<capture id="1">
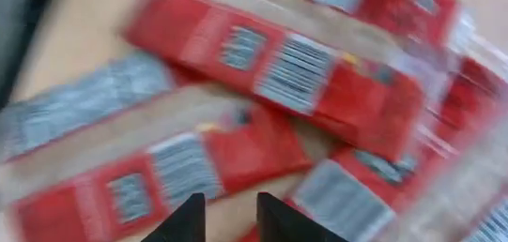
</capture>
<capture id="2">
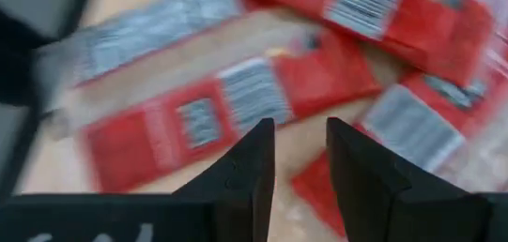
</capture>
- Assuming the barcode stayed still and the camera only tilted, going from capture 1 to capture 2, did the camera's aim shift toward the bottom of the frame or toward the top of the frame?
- toward the bottom of the frame
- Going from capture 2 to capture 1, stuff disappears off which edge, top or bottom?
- bottom
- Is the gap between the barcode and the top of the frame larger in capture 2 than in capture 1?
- no
